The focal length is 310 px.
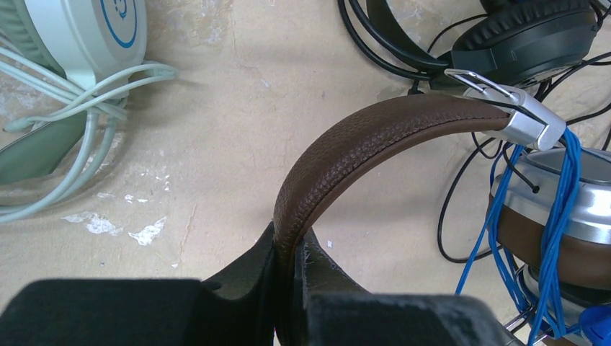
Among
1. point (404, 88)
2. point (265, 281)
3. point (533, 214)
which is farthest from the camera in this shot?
point (404, 88)

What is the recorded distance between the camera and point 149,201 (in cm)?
25.2

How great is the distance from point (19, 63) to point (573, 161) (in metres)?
0.280

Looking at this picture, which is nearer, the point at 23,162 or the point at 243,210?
the point at 23,162

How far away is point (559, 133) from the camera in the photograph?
11.4cm

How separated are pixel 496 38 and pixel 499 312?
279 millimetres

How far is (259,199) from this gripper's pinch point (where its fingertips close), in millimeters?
130

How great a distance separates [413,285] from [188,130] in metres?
0.258

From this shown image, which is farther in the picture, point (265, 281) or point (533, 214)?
point (533, 214)

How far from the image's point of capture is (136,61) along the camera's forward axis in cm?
21.9

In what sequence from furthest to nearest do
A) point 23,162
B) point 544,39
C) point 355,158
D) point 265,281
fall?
point 544,39 → point 23,162 → point 355,158 → point 265,281

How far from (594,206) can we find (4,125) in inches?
14.21

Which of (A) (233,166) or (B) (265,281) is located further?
(A) (233,166)

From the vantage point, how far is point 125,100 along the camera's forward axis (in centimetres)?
22.5

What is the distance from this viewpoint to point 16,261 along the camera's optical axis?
233 mm

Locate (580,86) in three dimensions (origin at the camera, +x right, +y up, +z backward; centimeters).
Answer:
(30.9, 10.2, -35.0)

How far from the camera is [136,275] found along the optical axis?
25.2 cm

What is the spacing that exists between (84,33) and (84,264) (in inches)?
6.96

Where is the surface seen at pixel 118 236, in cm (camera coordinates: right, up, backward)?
(-15.5, -4.9, -24.8)

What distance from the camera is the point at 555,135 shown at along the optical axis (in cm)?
11.4

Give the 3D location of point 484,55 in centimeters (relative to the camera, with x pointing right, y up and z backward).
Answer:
(13.8, 9.5, -24.3)

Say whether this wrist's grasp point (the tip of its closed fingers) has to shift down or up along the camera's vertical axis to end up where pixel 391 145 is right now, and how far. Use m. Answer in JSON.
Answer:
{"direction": "up", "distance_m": 0.035}

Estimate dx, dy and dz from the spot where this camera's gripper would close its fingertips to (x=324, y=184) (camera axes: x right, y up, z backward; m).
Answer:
(0.012, 0.022, 0.047)

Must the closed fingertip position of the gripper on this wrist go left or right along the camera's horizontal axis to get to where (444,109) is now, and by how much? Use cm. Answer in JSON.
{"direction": "right", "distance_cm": 5.4}

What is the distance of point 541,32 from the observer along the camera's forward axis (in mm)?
227

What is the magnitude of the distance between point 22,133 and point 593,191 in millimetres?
348

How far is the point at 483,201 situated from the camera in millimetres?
325
